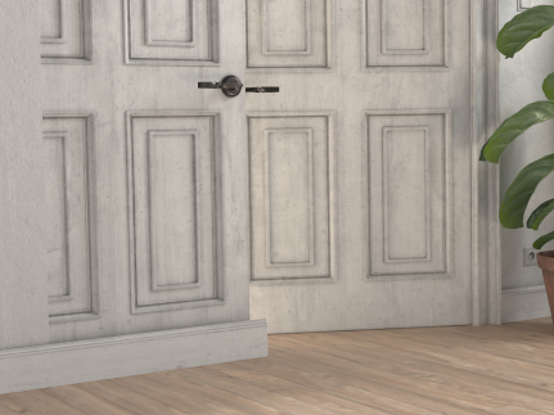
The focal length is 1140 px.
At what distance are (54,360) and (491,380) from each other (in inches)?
56.1

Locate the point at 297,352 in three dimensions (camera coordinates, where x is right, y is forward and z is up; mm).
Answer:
(76, 4231, -539)

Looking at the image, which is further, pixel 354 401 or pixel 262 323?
pixel 262 323

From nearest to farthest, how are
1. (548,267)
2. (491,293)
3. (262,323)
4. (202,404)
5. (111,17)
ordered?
1. (202,404)
2. (111,17)
3. (262,323)
4. (548,267)
5. (491,293)

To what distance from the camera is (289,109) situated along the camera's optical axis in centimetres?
458

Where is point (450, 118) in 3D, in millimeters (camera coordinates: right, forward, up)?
(711, 4686, 364)

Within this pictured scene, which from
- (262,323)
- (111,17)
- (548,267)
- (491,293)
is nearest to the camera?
(111,17)

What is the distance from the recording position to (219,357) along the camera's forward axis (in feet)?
13.3

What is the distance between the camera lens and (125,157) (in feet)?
12.7

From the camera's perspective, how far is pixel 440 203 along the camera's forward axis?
15.5ft

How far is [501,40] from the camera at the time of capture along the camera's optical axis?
4.60 meters

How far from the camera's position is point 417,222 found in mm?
4714

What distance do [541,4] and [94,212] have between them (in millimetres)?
2219

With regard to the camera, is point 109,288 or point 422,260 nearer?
point 109,288

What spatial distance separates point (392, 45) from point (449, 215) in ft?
2.41

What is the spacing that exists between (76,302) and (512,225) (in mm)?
1848

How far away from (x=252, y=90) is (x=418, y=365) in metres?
1.27

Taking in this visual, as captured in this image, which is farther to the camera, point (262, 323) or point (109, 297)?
point (262, 323)

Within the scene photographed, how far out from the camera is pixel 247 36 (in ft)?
14.9

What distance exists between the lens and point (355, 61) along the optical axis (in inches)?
181

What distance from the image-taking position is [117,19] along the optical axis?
3839 millimetres

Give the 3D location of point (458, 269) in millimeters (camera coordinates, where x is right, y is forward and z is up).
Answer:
(750, 4735, -256)

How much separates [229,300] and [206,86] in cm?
78
